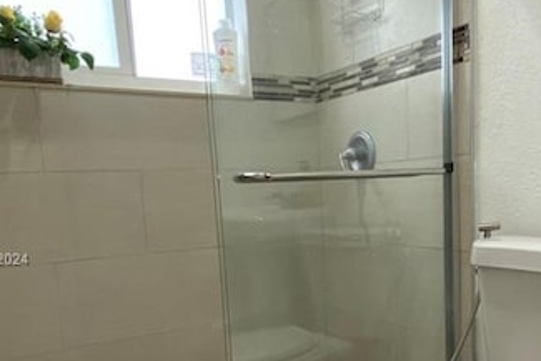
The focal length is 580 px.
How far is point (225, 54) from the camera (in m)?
1.672
